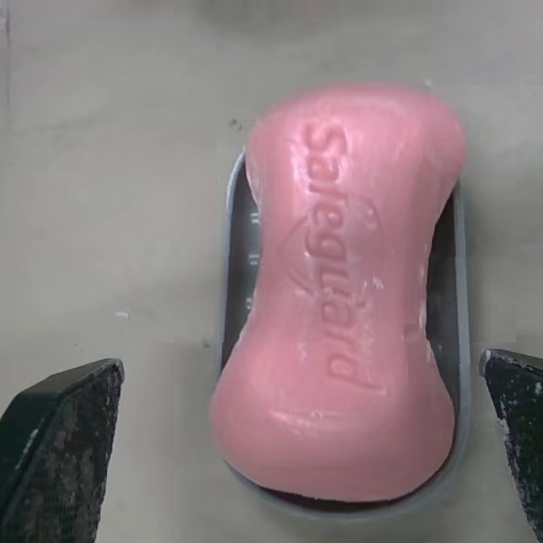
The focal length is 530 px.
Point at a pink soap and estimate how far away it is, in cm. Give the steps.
Position in the image: (347, 341)
Opposite edges: (330, 498), (344, 88)
Size in the image = √((344 − 330)² + (498 − 88)²) = 410 px
Physical size ≈ 7.8 cm
Distance from the camera = focal length × physical size ÷ size in the image = 530 × 7.8 ÷ 410 = 10.1 cm
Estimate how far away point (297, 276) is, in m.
0.097
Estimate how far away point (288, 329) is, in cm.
9.6
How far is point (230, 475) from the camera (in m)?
0.115
